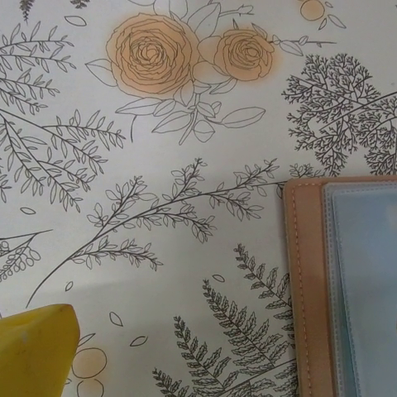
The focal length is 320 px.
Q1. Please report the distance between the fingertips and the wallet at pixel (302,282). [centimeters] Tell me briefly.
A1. The separation between the fingertips and the wallet at pixel (302,282) measures 4.9 centimeters.

